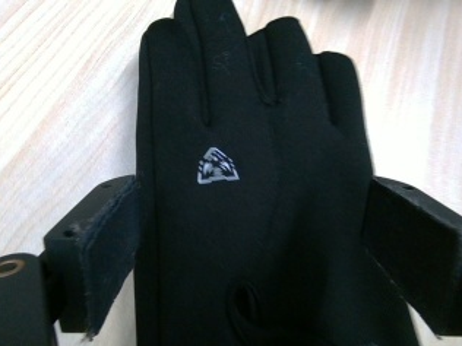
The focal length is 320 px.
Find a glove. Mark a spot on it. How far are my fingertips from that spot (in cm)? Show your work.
Where the fingertips would meet: at (250, 196), depth ~ 11.4 cm
Glove: at (260, 279), depth ~ 11.5 cm
Forward = object depth - fingertip depth = 11.5 - 11.4 = 0.1 cm
Right of the fingertips ~ 0.4 cm
Down from the fingertips ~ 3.0 cm
Distance = sqrt(forward**2 + right**2 + down**2) = sqrt(0.1**2 + 0.4**2 + 3.0**2) = 3.0 cm
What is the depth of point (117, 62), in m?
0.166
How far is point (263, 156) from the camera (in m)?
0.138
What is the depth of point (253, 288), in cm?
11.1
